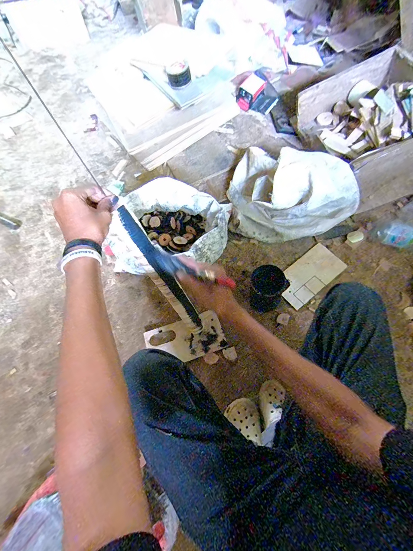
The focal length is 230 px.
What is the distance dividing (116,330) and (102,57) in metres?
1.74

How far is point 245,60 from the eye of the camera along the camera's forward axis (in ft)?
4.04

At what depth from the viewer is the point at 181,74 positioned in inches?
40.28

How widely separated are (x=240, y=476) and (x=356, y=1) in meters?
2.10

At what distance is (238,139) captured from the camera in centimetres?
116.4

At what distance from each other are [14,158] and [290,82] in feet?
4.83

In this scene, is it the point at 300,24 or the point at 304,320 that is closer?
the point at 304,320

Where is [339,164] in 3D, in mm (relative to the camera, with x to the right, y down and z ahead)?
(443, -370, 783)

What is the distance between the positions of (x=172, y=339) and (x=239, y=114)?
3.798ft

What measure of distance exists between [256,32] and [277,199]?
110.4 centimetres

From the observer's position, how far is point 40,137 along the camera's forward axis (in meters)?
1.20

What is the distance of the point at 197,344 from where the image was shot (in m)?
0.73

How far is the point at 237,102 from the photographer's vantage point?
1.20 m

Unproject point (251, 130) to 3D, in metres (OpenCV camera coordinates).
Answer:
(0.226, -0.731, 1.182)

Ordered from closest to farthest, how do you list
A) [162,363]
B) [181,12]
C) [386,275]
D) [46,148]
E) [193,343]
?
[162,363], [193,343], [386,275], [46,148], [181,12]

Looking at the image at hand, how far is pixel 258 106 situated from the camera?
1209 millimetres

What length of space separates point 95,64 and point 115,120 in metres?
0.73

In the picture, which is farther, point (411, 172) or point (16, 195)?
point (16, 195)

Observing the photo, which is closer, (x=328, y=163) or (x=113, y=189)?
(x=328, y=163)

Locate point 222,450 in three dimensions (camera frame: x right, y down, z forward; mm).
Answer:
(25, 279, 375)

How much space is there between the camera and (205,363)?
713 mm

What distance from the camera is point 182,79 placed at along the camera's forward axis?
1.03 metres

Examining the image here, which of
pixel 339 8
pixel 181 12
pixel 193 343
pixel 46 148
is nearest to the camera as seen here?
pixel 193 343
